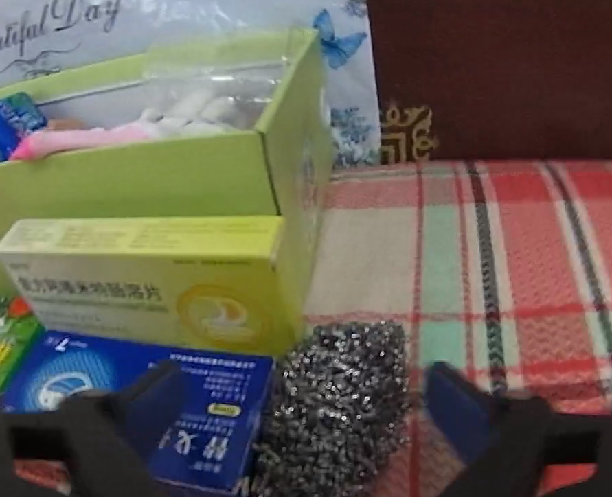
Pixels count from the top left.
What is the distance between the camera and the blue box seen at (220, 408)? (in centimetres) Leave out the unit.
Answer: 17
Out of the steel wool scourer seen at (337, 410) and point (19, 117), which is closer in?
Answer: steel wool scourer seen at (337, 410)
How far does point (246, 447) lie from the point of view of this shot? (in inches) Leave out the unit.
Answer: 6
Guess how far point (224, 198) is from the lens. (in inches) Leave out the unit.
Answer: 7
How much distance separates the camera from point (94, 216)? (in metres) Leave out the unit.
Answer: 0.19
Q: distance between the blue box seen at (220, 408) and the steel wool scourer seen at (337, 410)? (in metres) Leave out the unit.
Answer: 0.05
